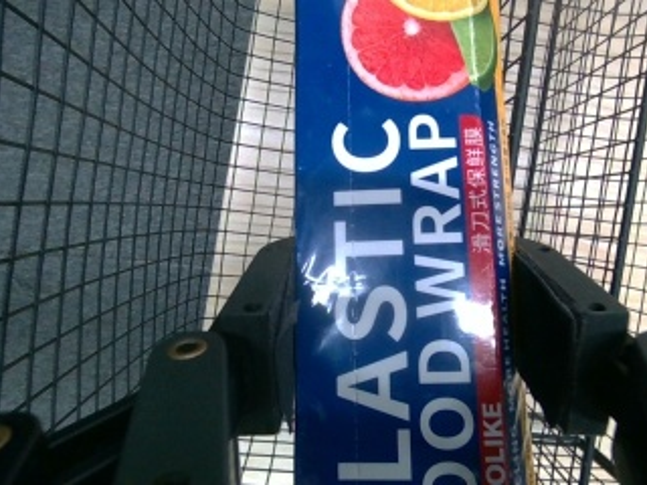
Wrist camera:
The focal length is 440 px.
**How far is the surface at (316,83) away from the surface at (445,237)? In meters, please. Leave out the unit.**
0.041

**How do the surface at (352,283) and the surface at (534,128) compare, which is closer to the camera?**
surface at (352,283)

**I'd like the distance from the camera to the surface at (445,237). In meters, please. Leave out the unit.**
0.083

